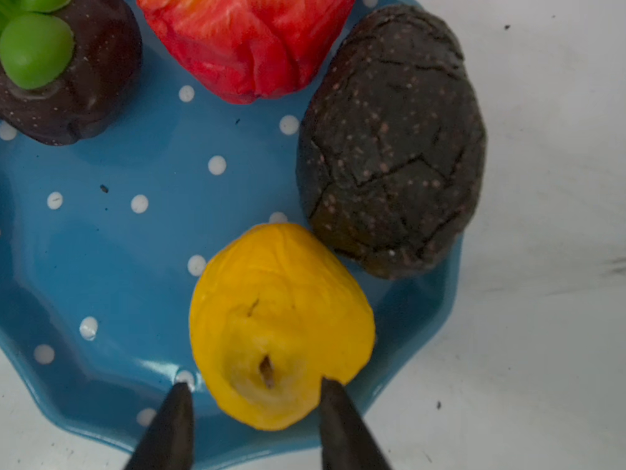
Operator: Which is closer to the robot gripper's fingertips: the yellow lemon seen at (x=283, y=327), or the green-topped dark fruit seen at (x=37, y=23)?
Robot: the yellow lemon
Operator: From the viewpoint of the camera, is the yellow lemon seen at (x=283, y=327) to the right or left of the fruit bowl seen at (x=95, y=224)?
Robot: right
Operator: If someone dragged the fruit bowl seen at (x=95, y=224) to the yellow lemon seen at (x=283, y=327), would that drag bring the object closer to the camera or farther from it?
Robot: closer
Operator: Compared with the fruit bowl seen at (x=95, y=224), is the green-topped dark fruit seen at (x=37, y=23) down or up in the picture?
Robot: up
